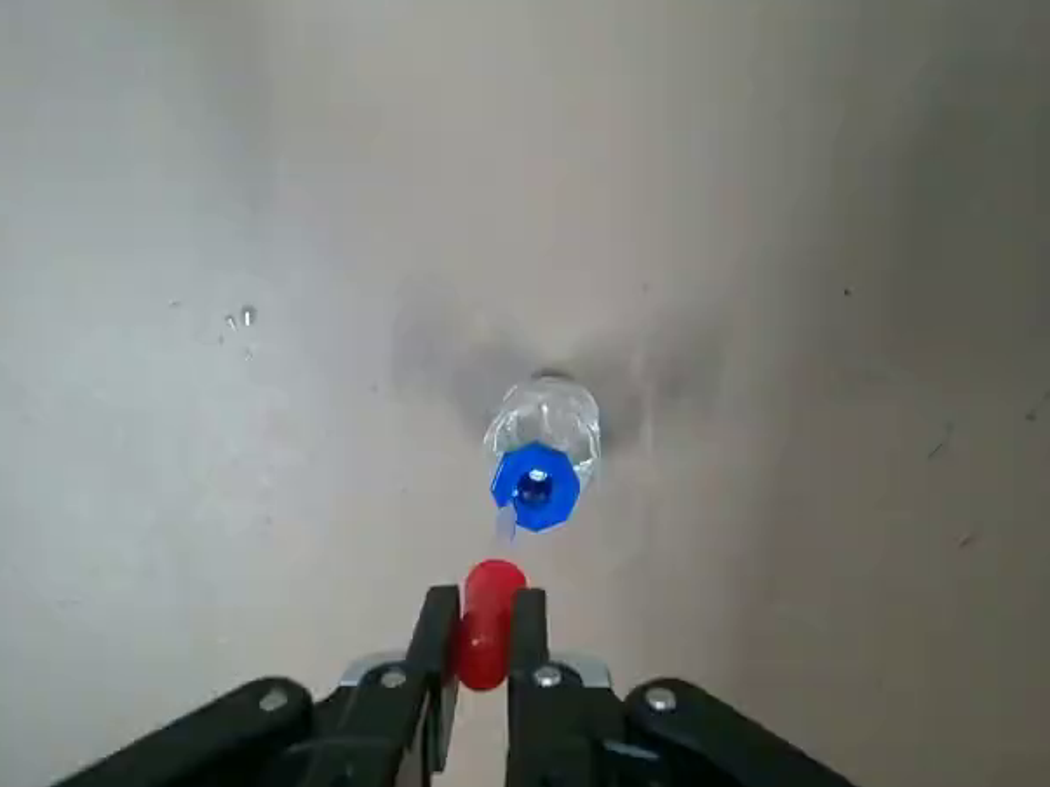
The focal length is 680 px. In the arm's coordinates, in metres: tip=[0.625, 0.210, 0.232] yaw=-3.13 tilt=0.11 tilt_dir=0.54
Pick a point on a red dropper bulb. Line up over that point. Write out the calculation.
Red dropper bulb: at (488, 615)
Spot straight below the gripper: (489, 620)
Offset right in the image ≈ 0.001 m
Offset up in the image ≈ 0.007 m
Image right, in the arm's axes = (cos(yaw), sin(yaw)) = (cos(-3.13), sin(-3.13)) = (-1.000, -0.012)
Image up, in the arm's axes = (-sin(yaw), cos(yaw)) = (0.012, -1.000)
Move = offset right · image right + offset up · image up = 0.001 · (-1.000, -0.012) + 0.007 · (0.012, -1.000) = (-0.001, -0.007) m
Target = tip + move = (0.625, 0.210) + (-0.001, -0.007) = (0.624, 0.203) m
Distance to move = √((-0.001)² + (-0.007)²) = 0.007 m
Lined up before moving (within 0.02 m)? 0.007 < 0.02, so yes
